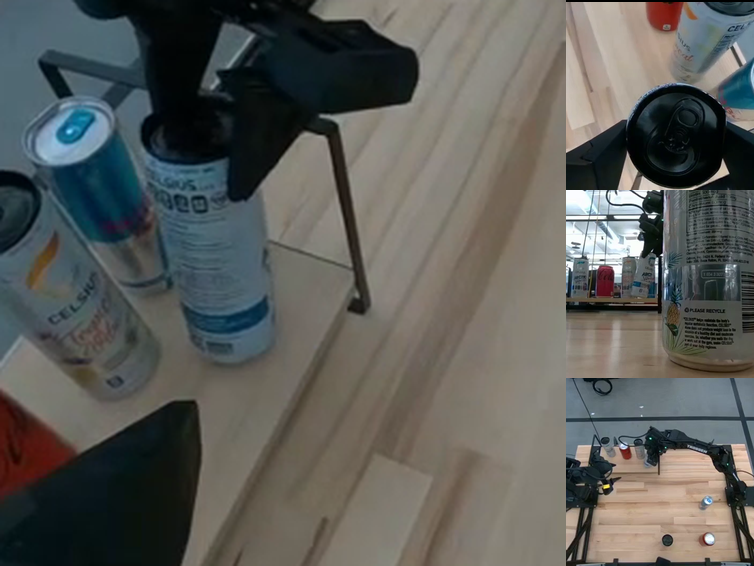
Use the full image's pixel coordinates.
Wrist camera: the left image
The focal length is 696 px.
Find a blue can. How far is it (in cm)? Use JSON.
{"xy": [101, 187], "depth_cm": 38.9}
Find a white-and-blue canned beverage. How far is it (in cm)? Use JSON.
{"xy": [211, 241], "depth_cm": 35.5}
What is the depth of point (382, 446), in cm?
45.5
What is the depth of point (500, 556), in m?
0.412
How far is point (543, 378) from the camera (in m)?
0.466
